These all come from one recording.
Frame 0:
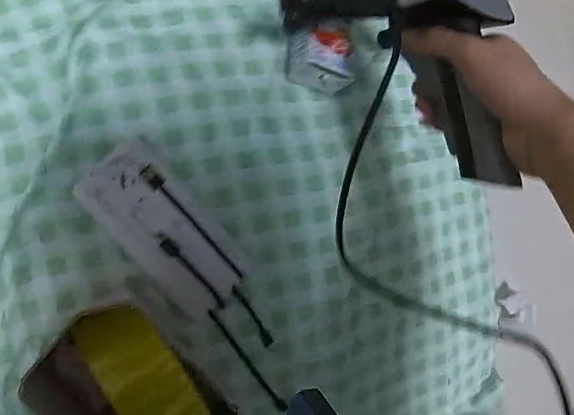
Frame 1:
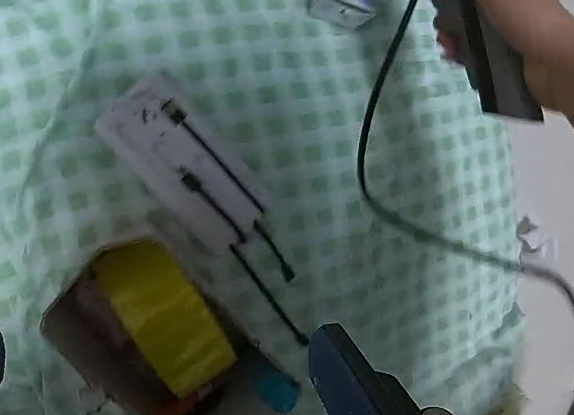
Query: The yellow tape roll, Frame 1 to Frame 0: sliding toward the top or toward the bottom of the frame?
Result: Toward the bottom.
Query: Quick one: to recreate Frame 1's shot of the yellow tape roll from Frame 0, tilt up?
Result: No.
